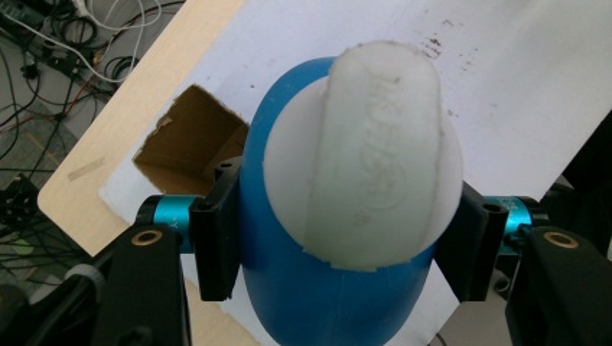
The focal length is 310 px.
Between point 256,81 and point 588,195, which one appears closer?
point 256,81

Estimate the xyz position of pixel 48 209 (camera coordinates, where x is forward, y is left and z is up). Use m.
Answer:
(0.474, 0.392, -0.057)

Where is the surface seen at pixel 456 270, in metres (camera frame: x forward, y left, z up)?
(0.089, -0.044, -0.028)

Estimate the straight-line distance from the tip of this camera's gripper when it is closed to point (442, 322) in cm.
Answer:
38.2

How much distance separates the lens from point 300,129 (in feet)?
0.22

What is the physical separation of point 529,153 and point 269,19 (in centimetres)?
41.5

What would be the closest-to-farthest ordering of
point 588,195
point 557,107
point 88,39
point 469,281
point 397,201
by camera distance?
point 397,201
point 469,281
point 557,107
point 588,195
point 88,39

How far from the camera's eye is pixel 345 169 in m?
0.06

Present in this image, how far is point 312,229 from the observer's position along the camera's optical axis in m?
0.07

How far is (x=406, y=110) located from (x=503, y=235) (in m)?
0.05

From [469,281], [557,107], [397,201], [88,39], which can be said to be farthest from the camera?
[88,39]

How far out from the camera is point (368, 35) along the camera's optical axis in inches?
17.91

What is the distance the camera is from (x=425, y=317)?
0.40m

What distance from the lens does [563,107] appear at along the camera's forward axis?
0.42m

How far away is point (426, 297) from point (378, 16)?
39.9cm

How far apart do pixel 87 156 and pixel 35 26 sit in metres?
1.30

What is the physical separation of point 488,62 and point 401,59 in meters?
0.46

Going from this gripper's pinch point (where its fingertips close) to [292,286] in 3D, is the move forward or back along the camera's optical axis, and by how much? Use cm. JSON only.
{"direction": "back", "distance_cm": 3.0}

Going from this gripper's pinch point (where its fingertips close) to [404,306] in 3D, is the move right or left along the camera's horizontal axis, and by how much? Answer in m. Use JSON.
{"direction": "right", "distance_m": 0.018}

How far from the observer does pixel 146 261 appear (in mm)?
63

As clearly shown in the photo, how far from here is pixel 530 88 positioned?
0.43 meters

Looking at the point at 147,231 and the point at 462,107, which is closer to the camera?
the point at 147,231

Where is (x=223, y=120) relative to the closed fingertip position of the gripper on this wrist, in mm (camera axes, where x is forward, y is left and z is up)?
(300, 118, 75)

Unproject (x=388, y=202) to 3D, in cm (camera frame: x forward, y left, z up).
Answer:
(6.2, -1.7, -0.6)

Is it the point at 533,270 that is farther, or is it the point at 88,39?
the point at 88,39

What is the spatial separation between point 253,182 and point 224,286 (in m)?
0.03

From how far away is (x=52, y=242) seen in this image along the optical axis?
1.22 m
